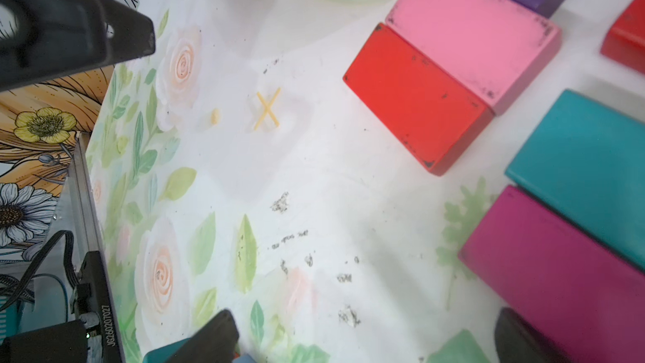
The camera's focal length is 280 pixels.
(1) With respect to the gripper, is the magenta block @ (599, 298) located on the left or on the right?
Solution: right
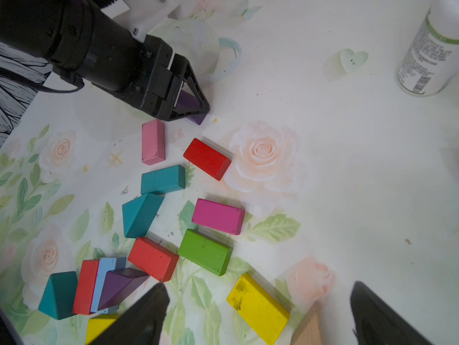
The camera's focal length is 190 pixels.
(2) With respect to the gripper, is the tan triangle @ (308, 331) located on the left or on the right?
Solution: right
